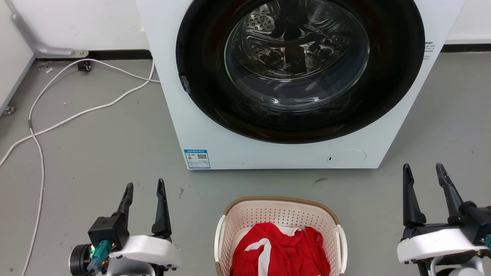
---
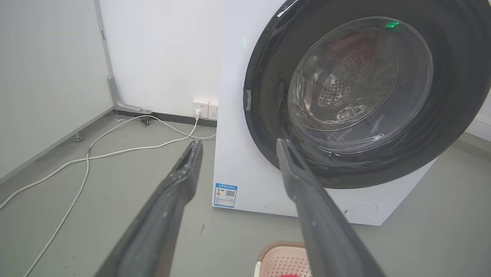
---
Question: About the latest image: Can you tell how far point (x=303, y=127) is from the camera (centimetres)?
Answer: 48.9 cm

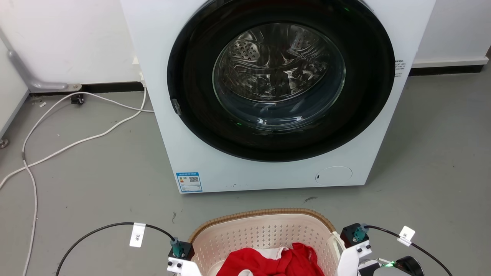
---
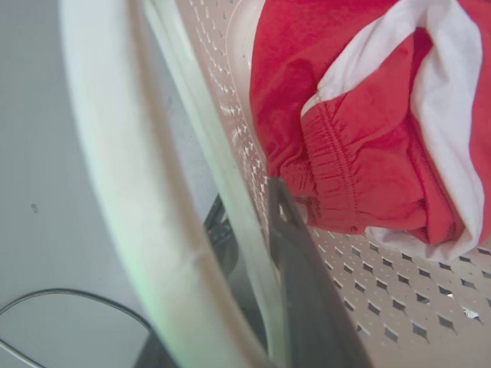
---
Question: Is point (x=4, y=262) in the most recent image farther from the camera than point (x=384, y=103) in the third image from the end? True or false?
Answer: false

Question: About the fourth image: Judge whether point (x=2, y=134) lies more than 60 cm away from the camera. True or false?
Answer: false

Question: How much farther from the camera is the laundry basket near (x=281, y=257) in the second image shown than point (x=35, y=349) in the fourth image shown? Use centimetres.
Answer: 6.8 cm

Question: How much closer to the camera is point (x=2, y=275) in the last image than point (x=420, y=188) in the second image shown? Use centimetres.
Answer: 52.2 cm

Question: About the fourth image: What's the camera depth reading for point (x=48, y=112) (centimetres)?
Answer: 41.6 cm

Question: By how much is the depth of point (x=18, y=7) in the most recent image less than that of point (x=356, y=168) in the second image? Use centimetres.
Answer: 9.7 cm

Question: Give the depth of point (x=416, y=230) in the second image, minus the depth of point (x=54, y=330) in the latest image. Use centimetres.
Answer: 30.6 cm

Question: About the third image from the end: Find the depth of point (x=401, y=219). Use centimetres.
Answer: 74.3 cm

